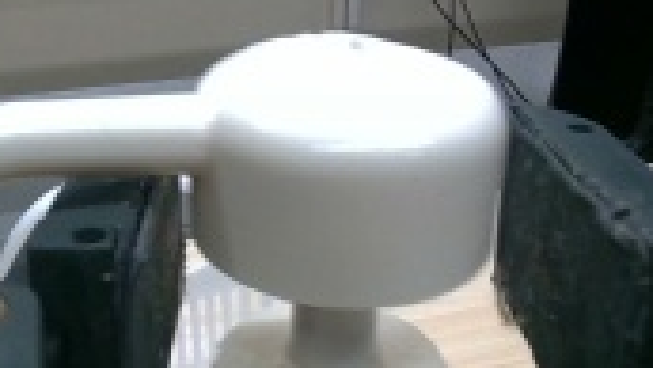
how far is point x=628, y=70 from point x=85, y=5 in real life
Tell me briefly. The actual distance between point x=85, y=5 and point x=628, y=70 is close to 100 cm.
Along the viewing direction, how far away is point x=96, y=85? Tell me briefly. From the lens, point x=96, y=85 is about 156 cm away.
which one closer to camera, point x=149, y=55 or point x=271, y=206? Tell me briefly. Out of point x=149, y=55 and point x=271, y=206, closest to the camera is point x=271, y=206.
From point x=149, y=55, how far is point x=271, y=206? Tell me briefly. Straight-line distance, point x=149, y=55 to point x=271, y=206: 154 cm.
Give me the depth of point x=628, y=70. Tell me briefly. From where the picture was taken, point x=628, y=70 is about 150 cm away.
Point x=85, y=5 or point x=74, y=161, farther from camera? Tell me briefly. Comparing point x=85, y=5 with point x=74, y=161, the object at greater depth is point x=85, y=5.
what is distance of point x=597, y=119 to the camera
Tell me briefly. The distance between the lens and point x=597, y=119 is 155 cm.
